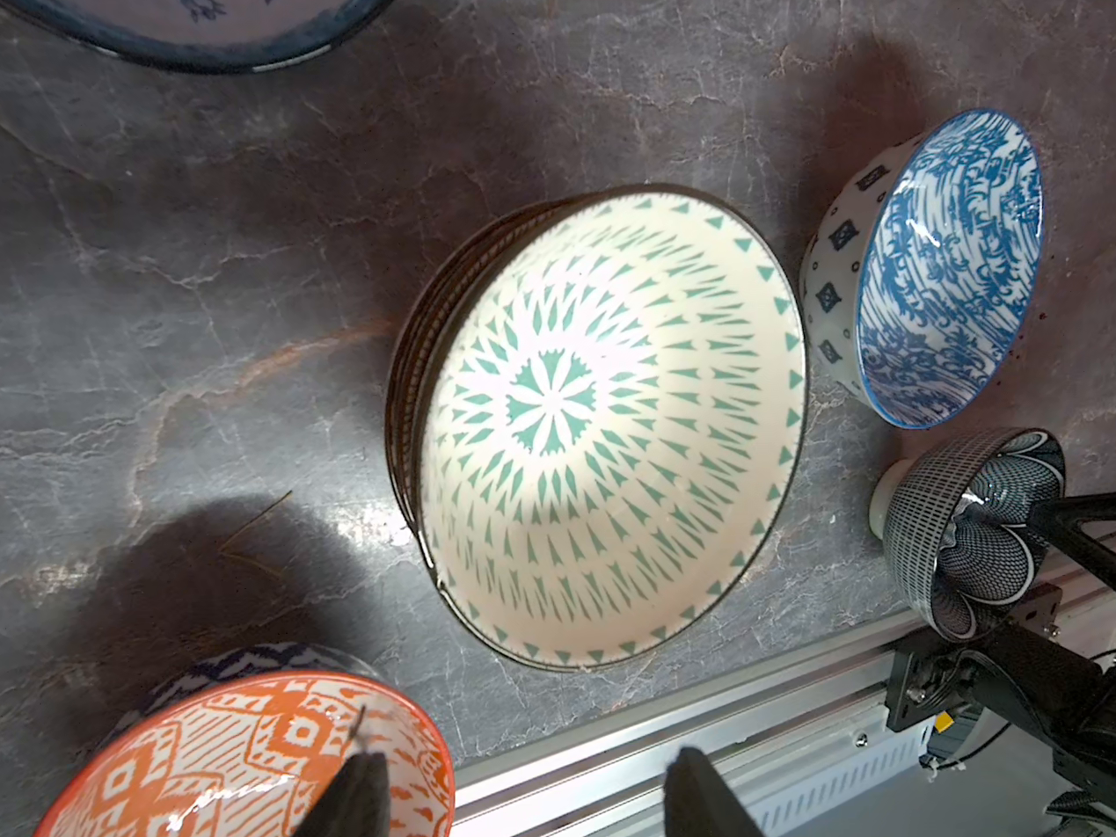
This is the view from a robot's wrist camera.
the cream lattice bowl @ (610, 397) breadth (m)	0.112
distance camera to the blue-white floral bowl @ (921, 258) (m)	0.288
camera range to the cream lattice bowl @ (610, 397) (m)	0.199
